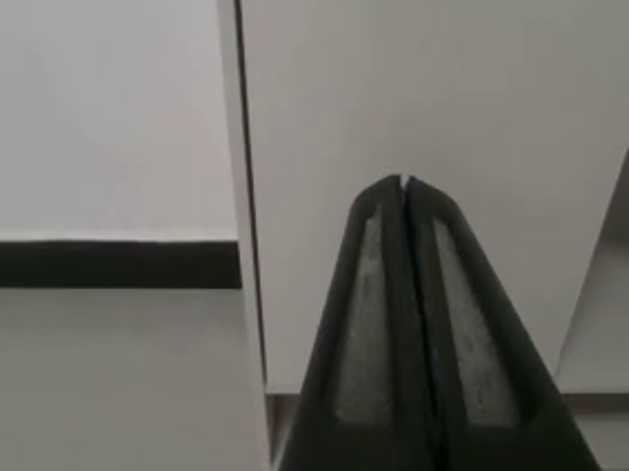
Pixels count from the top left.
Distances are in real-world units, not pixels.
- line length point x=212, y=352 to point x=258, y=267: 0.36 meters.
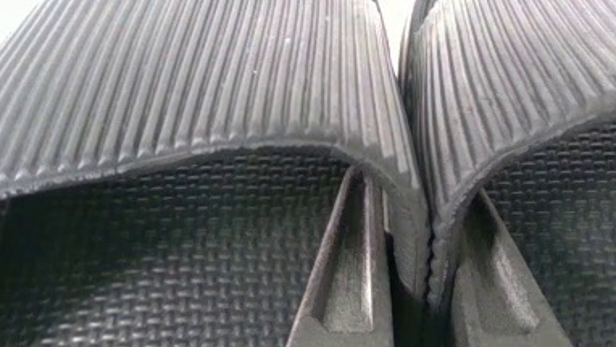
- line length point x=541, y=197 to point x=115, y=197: 0.11 meters.
